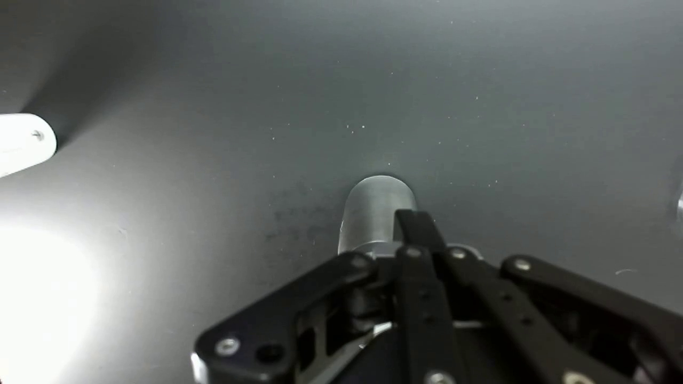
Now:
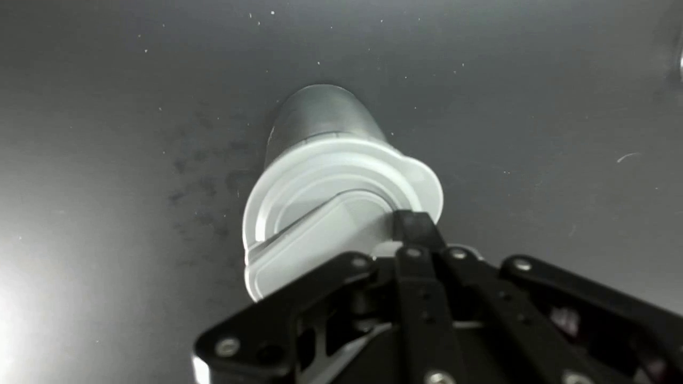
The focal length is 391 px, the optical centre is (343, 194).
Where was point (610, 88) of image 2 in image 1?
[614, 214]
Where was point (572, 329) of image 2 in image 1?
on the gripper
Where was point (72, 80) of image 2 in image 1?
[221, 150]
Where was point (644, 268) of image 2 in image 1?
hidden
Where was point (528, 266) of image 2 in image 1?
on the gripper
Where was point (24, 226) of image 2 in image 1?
[166, 237]
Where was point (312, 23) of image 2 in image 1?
[389, 137]
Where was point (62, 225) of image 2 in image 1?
[191, 241]
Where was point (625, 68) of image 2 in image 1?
[629, 201]
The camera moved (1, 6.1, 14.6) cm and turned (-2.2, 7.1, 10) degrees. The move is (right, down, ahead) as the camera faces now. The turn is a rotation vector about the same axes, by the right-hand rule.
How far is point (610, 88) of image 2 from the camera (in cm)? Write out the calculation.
Match in image 1: (614, 214)
Lens distortion: small
Without the rotation = (614, 214) rotated by (2.2, -7.1, -10) degrees = (546, 158)
Shift in y = 158 - 88 = 70 px
Pixels from centre = 158 - 194 = -36 px
Depth = (focal length * move down - pixels from centre * move ahead) / shift = (391 * 6.1 - (-36) * 14.6) / 70 = (2385.1 - (-525.6)) / 70 = 2910.7 / 70 = 41.6 cm
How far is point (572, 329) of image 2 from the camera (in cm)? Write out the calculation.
Match in image 1: it moves with the camera, so can't triangulate
Depth: about 10.8 cm
